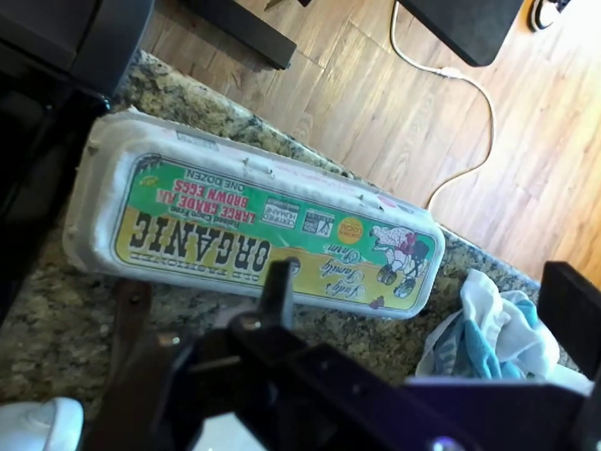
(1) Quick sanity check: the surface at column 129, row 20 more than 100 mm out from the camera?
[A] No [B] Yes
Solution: [B] Yes
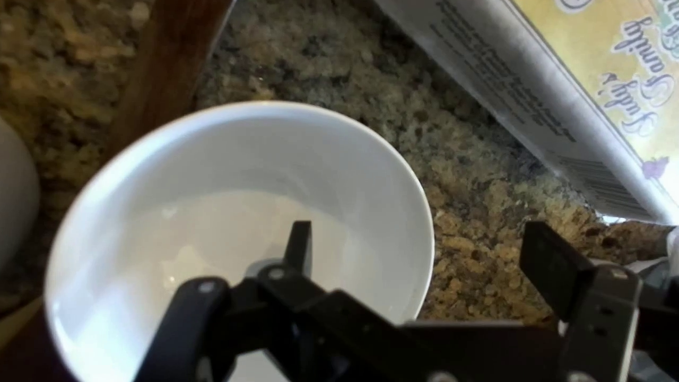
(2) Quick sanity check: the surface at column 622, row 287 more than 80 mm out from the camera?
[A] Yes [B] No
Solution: [A] Yes
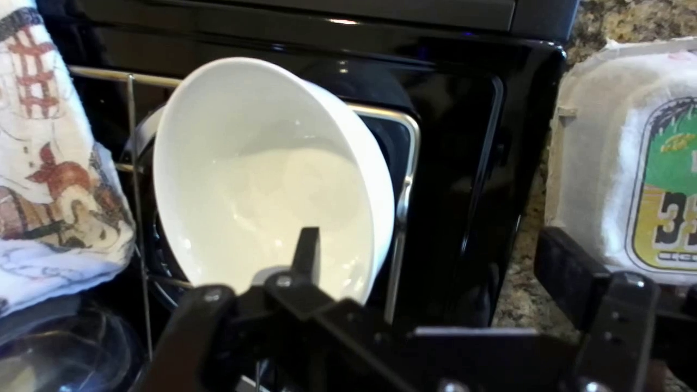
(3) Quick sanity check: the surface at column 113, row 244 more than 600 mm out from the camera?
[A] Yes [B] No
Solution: [B] No
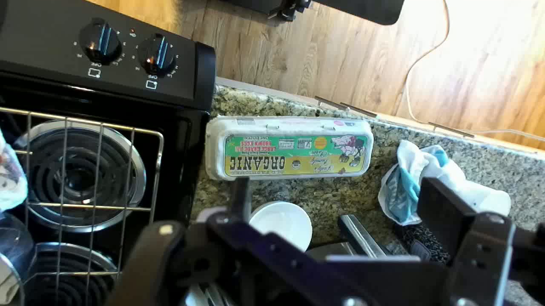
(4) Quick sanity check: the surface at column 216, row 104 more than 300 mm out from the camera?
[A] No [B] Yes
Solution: [B] Yes
